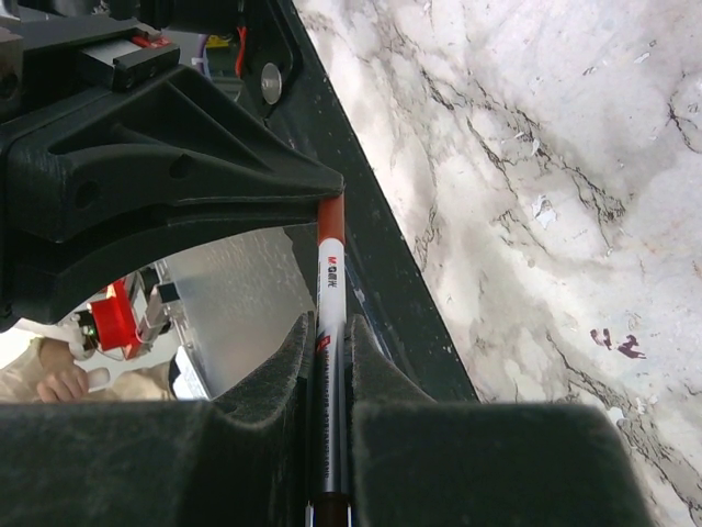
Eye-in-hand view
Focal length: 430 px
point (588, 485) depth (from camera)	30 millimetres.
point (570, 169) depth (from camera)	182 millimetres.
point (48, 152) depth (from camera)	91 millimetres.
